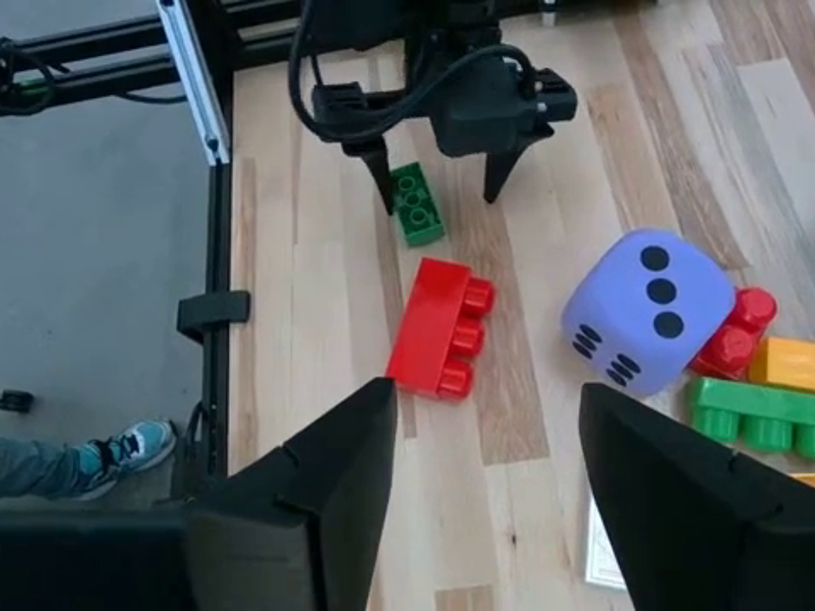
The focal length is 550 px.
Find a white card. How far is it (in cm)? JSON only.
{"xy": [603, 571], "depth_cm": 33.3}
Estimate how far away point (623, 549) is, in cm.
8.6
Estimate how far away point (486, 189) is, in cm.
43.8
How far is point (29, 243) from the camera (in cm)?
155.2
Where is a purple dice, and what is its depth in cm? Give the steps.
Location: (649, 306)
Edge pixels: (596, 371), (695, 248)
Span in pixels = √((695 - 596)² + (371 - 248)²) = 158 px
True span ≈ 10.2 cm
Distance from the camera = focal length × true span / span in pixels = 550 × 10.2 / 158 = 35.5 cm
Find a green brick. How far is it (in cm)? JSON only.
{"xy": [415, 204], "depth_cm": 43.4}
